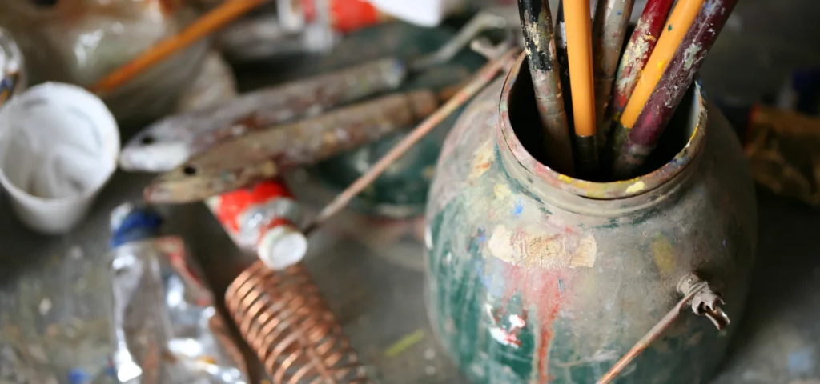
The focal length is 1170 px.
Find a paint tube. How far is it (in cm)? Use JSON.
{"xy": [263, 222], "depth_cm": 51.6}
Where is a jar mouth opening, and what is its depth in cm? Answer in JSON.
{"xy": [650, 174], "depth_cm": 39.9}
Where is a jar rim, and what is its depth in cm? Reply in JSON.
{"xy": [591, 185], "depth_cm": 39.8}
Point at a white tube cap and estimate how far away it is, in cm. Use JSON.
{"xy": [282, 246], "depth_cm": 50.8}
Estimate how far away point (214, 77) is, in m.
0.594
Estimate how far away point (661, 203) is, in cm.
41.5
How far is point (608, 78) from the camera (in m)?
0.427
